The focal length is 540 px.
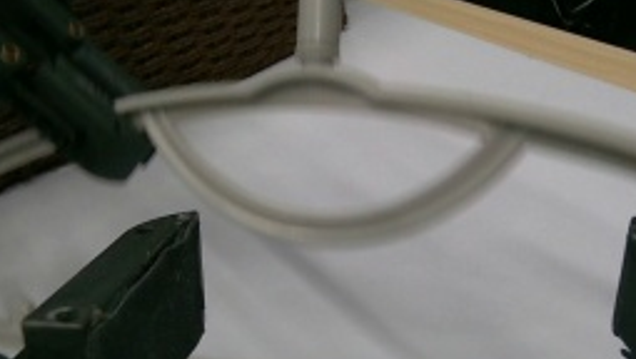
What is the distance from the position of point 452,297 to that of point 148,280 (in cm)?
20.8

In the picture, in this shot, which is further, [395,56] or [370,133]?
[395,56]

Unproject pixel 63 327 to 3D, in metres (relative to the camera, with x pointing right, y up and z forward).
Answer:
(-0.029, -0.017, 0.062)

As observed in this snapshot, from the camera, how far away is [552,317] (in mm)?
242

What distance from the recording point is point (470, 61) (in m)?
0.431

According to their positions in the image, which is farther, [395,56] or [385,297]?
[395,56]

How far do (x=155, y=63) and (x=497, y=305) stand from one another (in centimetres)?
28.0

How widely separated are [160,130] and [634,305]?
0.156m

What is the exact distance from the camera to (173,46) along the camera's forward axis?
0.394 meters

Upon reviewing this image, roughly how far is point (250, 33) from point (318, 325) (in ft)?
0.855

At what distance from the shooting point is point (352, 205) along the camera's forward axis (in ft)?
1.040

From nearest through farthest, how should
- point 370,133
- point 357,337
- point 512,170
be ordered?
point 357,337
point 512,170
point 370,133

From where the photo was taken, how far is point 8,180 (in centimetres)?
36.3

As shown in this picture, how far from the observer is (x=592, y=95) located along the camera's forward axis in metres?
0.371

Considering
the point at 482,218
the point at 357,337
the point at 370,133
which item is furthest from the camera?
the point at 370,133

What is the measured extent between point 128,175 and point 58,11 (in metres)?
0.063

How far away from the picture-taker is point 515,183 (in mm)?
315

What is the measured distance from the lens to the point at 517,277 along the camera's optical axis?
0.859 feet

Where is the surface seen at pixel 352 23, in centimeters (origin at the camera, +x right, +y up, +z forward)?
(3.3, 14.4, 50.8)

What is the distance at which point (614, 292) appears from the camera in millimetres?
247

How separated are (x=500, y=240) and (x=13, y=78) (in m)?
0.228

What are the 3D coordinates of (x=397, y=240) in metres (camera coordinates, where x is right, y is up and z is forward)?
(0.044, -0.033, 0.291)

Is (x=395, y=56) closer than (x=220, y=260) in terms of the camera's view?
No
